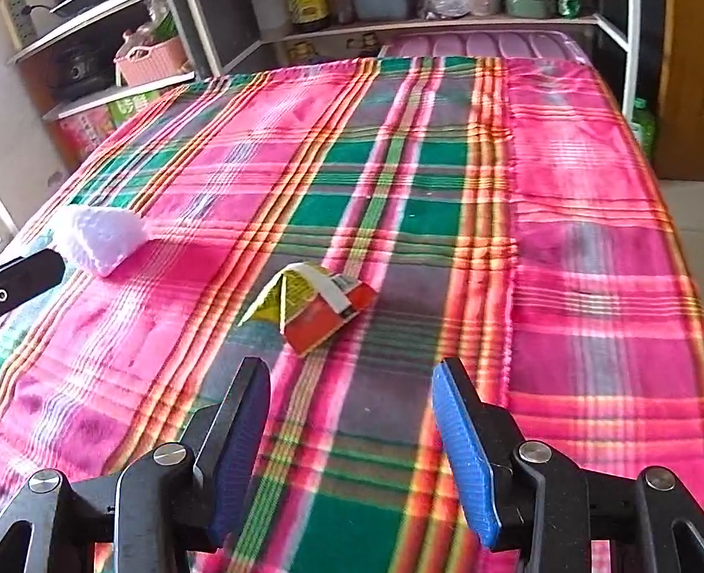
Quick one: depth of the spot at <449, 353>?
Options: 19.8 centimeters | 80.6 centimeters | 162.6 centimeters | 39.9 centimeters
19.8 centimeters
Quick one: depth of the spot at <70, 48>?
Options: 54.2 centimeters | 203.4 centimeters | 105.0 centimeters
105.0 centimeters
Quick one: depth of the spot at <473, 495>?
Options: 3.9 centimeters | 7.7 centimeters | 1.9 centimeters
7.7 centimeters
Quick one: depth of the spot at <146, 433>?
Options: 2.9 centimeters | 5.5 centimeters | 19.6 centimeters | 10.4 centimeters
19.6 centimeters
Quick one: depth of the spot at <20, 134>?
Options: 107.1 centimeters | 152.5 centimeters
107.1 centimeters
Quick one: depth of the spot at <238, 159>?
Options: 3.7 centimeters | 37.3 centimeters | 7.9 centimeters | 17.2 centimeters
37.3 centimeters
